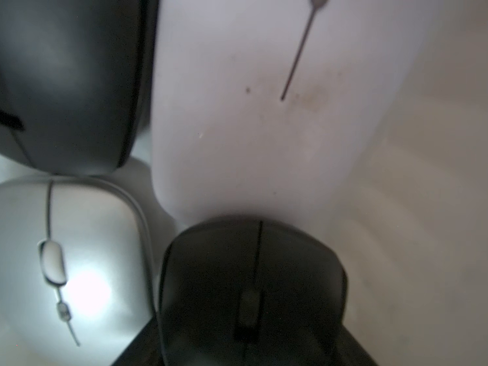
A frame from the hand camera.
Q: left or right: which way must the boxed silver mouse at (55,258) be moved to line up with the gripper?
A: Right
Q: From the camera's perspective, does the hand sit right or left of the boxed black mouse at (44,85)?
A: Right
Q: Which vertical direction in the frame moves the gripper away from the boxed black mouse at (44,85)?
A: Down
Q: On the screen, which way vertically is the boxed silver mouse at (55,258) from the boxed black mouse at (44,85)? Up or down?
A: Down
